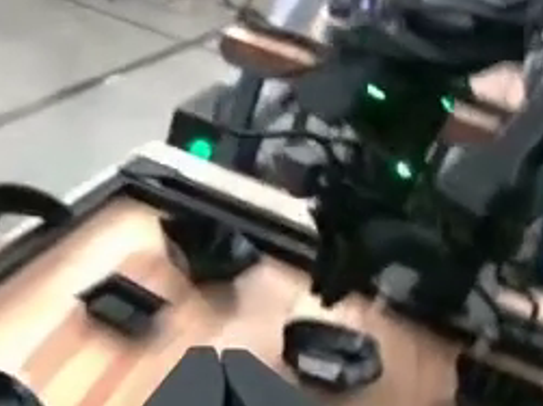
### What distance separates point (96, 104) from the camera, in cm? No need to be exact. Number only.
366

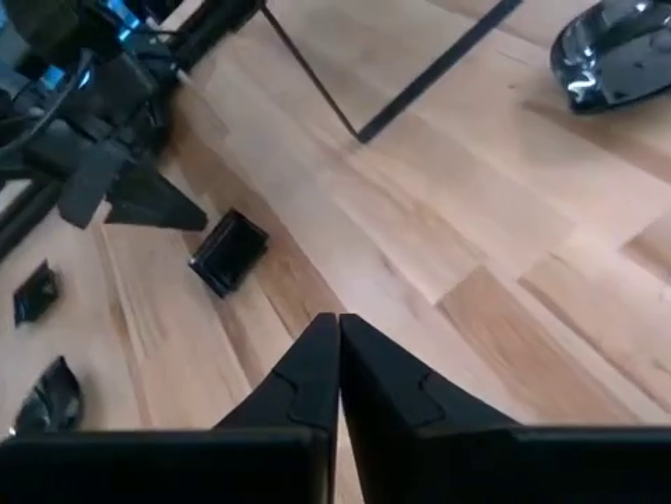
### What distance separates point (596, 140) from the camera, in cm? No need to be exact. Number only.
28

